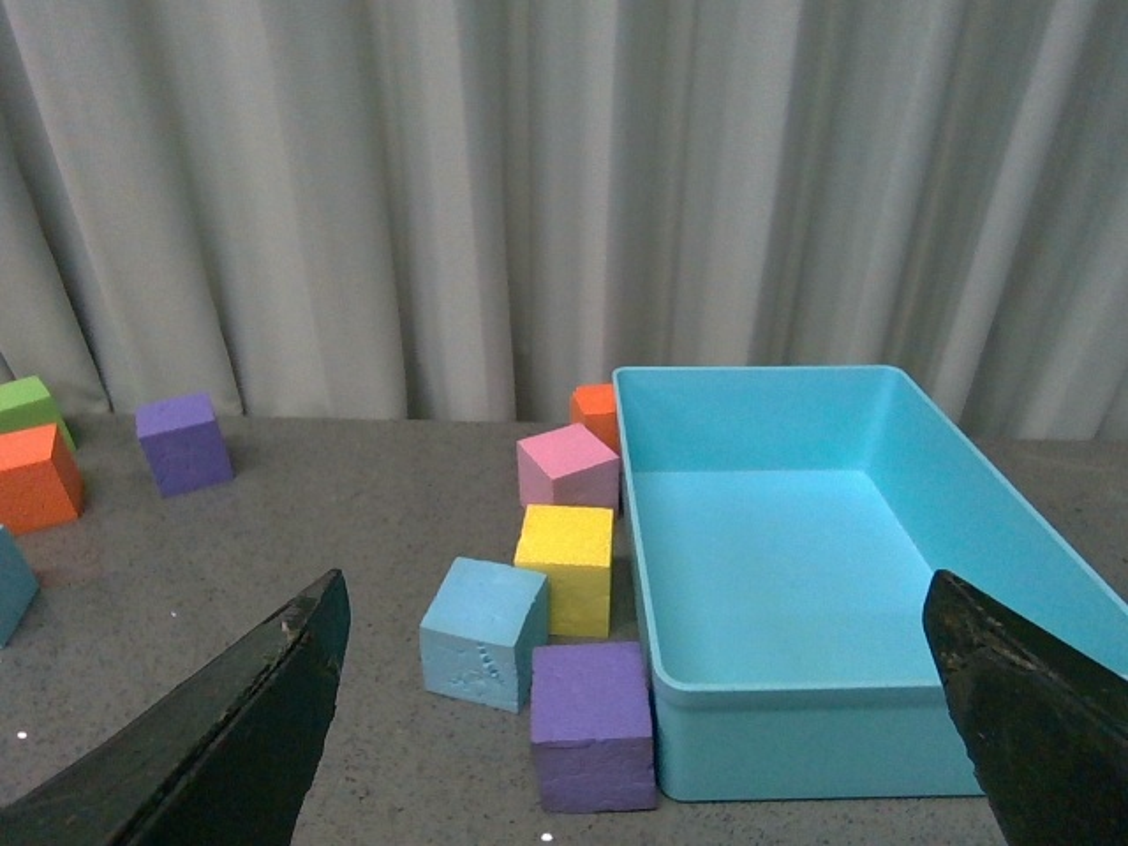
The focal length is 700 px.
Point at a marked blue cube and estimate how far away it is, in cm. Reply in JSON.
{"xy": [485, 630], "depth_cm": 39.4}
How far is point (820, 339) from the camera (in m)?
0.713
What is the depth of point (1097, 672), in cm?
7.7
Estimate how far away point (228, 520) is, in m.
0.578
